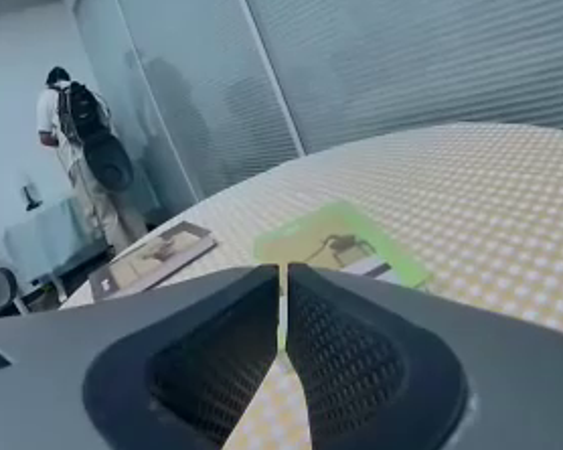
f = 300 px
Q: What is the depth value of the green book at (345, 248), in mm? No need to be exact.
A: 383mm.
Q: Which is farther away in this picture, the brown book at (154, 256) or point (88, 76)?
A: Point (88, 76).
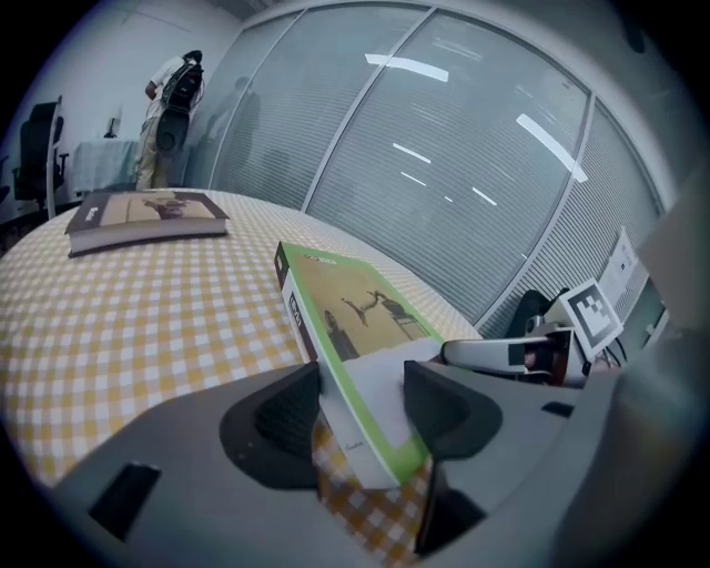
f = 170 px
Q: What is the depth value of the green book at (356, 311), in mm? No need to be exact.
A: 171mm.
